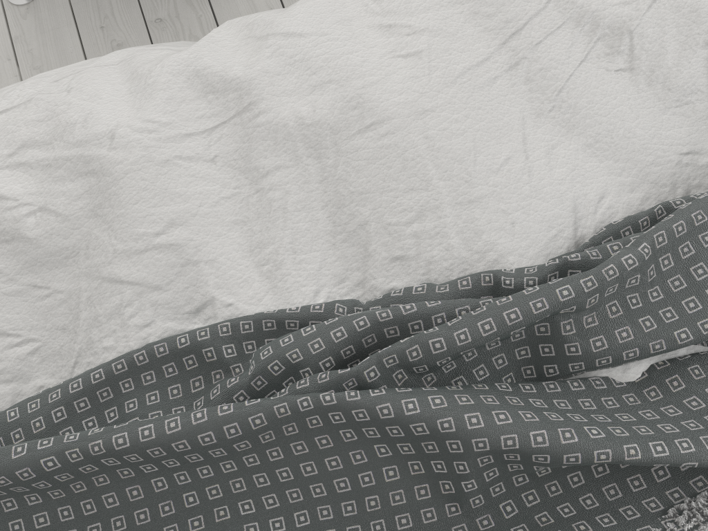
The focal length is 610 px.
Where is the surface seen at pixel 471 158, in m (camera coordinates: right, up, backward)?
(0.12, 0.11, -0.62)

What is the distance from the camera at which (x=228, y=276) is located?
0.63 meters

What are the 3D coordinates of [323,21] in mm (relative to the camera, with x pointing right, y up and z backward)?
(-34, 279, -701)

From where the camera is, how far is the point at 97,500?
55cm

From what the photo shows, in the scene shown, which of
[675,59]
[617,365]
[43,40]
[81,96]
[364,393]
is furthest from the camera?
[43,40]

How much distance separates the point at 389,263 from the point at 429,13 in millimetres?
291

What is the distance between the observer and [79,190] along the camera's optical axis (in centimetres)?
67

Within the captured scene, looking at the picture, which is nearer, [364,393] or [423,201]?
[364,393]

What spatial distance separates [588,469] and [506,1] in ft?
1.61

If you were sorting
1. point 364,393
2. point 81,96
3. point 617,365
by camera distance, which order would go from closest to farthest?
point 364,393, point 617,365, point 81,96

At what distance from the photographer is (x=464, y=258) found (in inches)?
23.5

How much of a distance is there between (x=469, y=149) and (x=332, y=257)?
0.18 m

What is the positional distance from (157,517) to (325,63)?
19.1 inches

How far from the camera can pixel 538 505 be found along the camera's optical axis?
527 millimetres

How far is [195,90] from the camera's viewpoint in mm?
700

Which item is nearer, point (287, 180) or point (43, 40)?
point (287, 180)

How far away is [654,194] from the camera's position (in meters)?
0.63

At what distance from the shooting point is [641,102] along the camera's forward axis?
2.15 feet

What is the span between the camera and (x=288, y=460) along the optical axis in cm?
54

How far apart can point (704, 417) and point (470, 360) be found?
20 cm

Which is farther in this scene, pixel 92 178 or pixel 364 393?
pixel 92 178

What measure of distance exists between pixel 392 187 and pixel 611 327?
244 millimetres

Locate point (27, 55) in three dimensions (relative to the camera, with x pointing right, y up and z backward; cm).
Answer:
(-70, 45, -131)
